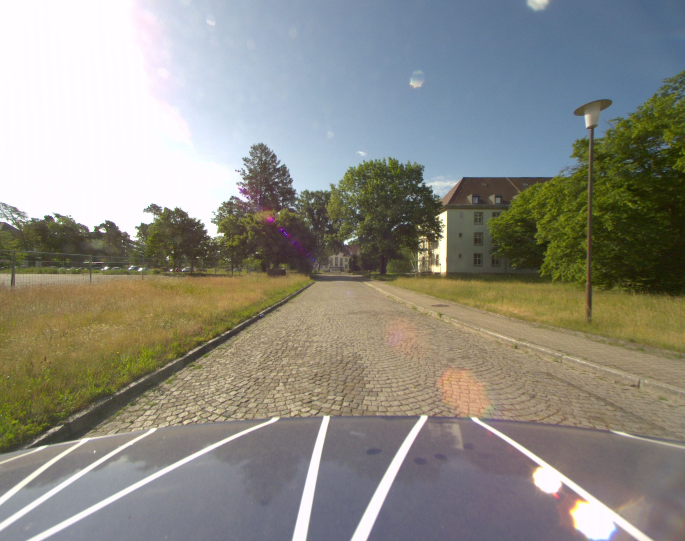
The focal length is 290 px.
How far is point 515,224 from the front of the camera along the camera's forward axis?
40.1 metres

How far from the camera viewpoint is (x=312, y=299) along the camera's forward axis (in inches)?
649

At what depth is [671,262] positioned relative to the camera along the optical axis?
1700cm

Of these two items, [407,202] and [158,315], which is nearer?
[158,315]

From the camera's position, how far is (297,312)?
446 inches

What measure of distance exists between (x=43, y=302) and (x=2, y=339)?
213 centimetres

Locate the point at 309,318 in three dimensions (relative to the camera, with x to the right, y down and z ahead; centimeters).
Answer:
(-115, 165, 981)

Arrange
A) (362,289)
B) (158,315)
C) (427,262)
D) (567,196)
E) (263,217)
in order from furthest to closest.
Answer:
(427,262) → (263,217) → (362,289) → (567,196) → (158,315)

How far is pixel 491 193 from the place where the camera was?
52.5 m

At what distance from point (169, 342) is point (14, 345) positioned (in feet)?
6.83

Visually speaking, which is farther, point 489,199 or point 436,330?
point 489,199

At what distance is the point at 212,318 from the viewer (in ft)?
25.0

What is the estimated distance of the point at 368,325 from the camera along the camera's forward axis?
28.0 feet

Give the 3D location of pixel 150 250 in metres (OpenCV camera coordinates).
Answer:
(-32.91, -3.40, 47.39)

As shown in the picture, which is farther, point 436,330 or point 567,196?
point 567,196

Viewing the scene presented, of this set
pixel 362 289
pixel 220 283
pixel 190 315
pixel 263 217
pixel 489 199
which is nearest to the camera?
pixel 190 315

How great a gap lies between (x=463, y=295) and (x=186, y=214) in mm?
47726

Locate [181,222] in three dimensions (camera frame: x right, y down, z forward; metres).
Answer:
(-27.04, -7.95, 46.85)

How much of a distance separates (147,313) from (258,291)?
22.6 feet

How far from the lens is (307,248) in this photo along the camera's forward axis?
46.9 metres

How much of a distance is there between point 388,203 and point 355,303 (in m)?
28.8

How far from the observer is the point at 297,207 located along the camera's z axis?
68.3 meters

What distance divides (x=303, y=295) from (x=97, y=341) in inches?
547
